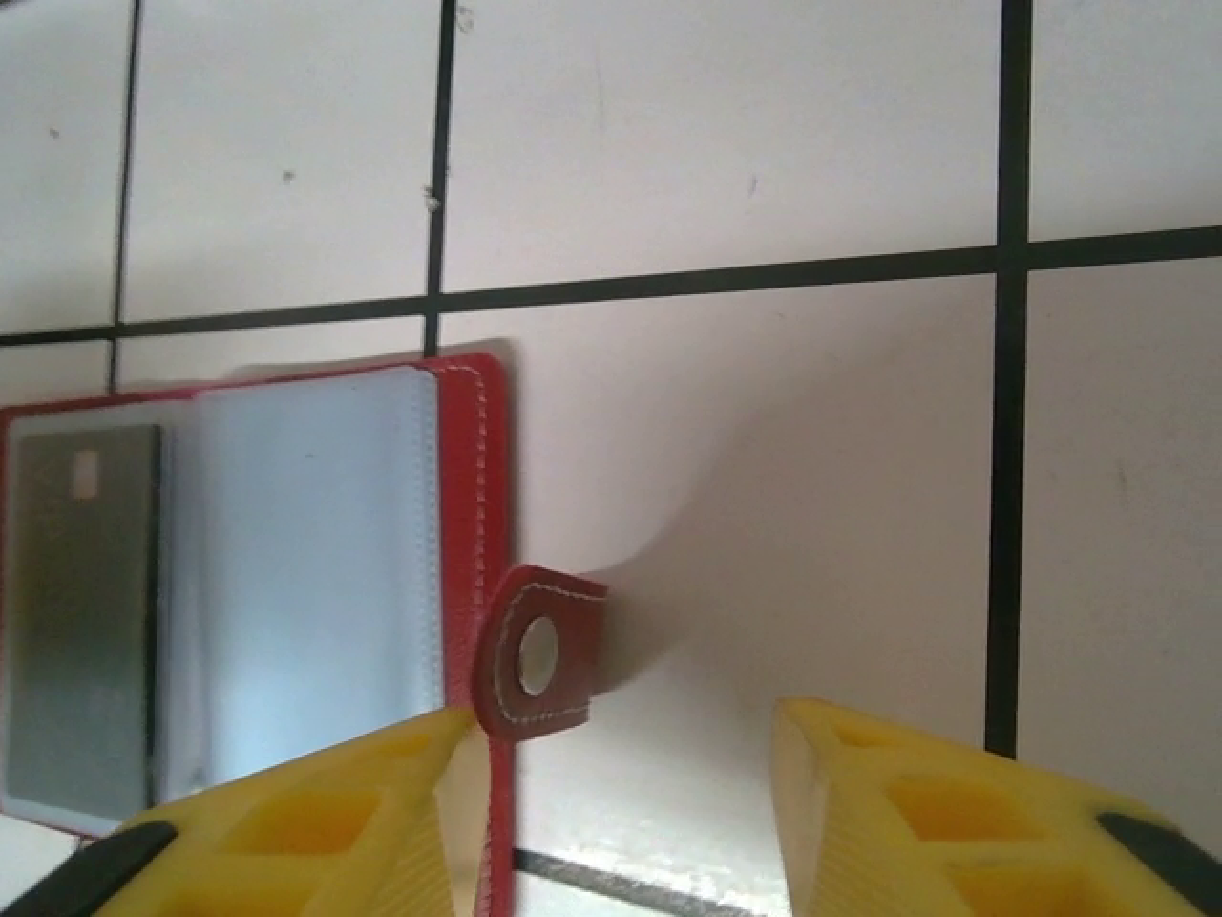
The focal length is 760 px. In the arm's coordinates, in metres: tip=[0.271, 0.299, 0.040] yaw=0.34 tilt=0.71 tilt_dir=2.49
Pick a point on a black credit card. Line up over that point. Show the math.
Black credit card: pixel (79, 639)
Where the gripper would land: (706, 701)
Gap right in the image ≈ -0.149 m
Gap up in the image ≈ 0.006 m
Image right, in the arm's axes = (cos(yaw), sin(yaw)) = (cos(0.34), sin(0.34)) = (0.943, 0.333)
Image up, in the arm's axes = (-sin(yaw), cos(yaw)) = (-0.333, 0.943)
Move = gap right · image right + gap up · image up = -0.149 · (0.943, 0.333) + 0.006 · (-0.333, 0.943) = (-0.143, -0.044) m
Target = tip + move = (0.271, 0.299) + (-0.143, -0.044) = (0.128, 0.255) m
Length of the move = √((-0.143)² + (-0.044)²) = 0.150 m
Lined up before the move (within 0.02 m)? 0.150 ≥ 0.02, so no
